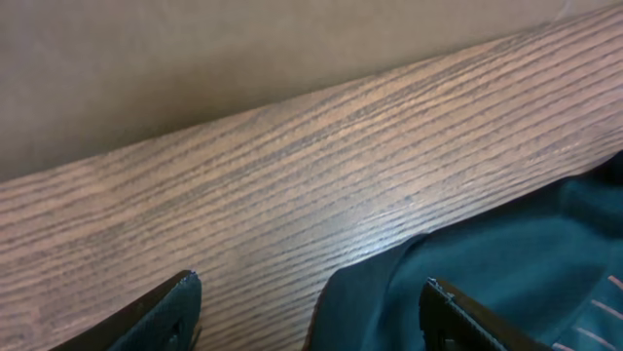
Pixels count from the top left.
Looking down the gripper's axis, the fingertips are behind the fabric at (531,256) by 2.7 cm.
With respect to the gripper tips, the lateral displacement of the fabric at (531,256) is 8.8 cm right.
